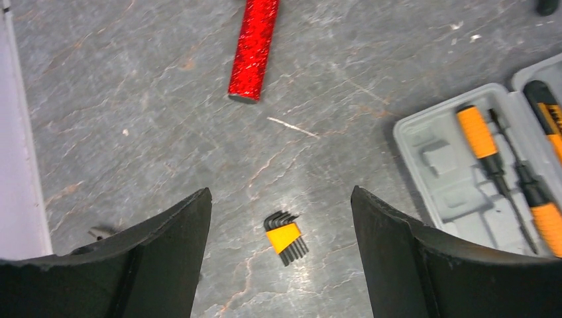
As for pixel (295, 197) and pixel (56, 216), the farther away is pixel (56, 216).
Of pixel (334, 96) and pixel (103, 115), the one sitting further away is pixel (103, 115).
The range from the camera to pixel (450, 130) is 31.7 centimetres.
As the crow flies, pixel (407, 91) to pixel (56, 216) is 49.5 centimetres.
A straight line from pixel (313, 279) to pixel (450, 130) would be 22.9 centimetres long.
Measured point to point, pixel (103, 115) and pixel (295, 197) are 29.2 centimetres apart.
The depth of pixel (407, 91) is 33.1 centimetres.
